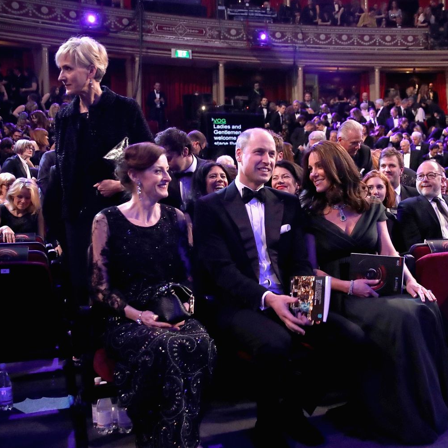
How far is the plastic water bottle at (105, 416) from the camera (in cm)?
302.0
